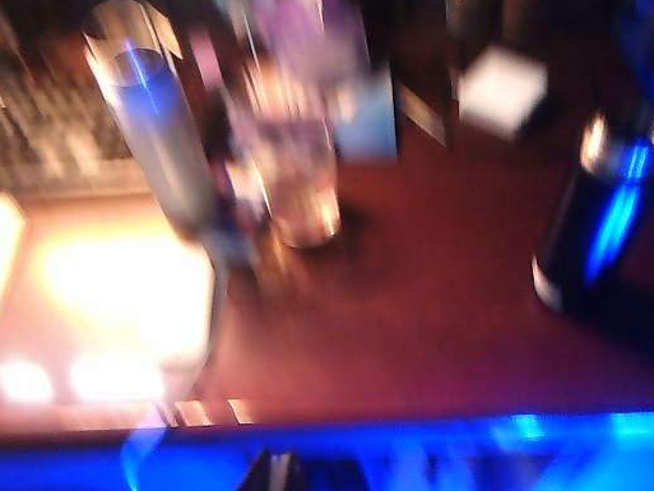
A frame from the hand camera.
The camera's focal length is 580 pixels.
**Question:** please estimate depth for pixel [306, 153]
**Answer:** Maybe 55.1 cm.

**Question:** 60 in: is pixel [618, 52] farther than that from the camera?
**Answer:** No

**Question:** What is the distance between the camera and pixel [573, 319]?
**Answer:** It's about 52.6 cm away.

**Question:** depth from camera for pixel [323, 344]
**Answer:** Its depth is about 53.2 cm.

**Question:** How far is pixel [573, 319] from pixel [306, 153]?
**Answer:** 28.9 cm or so.

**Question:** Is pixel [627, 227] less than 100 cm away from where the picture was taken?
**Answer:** Yes

